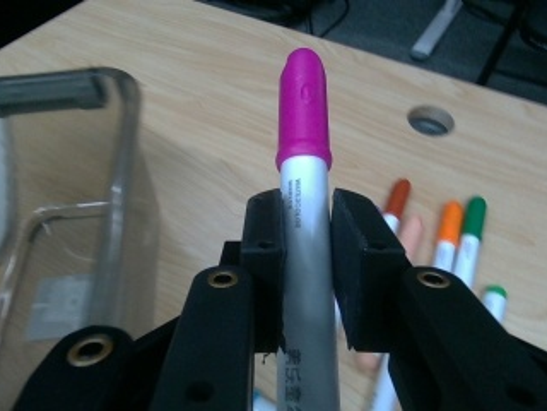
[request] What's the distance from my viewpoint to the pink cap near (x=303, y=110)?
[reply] about 4.7 in
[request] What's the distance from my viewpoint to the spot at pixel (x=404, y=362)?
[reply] about 2.8 in
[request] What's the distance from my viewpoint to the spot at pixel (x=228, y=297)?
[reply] about 2.6 in
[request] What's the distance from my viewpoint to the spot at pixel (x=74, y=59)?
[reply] about 19.2 in
